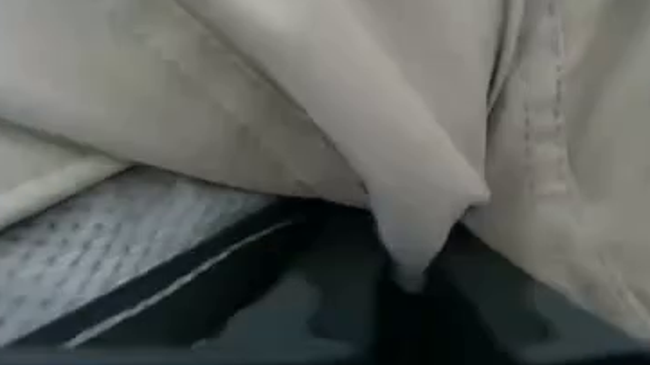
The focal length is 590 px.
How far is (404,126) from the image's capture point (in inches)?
3.26

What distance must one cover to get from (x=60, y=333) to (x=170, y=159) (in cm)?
2.6

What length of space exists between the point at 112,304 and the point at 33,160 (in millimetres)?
22

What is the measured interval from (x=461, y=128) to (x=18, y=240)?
0.07 metres

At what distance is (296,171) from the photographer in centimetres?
8.7

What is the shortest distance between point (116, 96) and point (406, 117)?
0.132 ft

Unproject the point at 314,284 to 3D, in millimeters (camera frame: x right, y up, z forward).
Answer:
(-1, -12, 73)

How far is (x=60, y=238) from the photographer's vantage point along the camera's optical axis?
0.257ft

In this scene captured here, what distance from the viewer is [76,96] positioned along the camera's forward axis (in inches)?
3.09

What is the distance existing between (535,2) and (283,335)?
74 mm

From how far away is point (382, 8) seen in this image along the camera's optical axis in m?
0.09

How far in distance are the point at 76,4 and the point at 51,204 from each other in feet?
0.09

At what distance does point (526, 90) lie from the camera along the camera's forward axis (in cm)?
10.1

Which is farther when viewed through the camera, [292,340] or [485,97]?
[485,97]

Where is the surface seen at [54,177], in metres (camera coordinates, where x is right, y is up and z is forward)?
(-0.035, 0.001, 0.078)

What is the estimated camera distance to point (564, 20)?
0.10 m

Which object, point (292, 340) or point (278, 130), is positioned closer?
point (292, 340)

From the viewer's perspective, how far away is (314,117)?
0.270 feet

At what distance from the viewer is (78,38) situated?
0.261 ft

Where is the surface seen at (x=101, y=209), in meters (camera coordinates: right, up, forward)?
(-0.030, -0.004, 0.080)
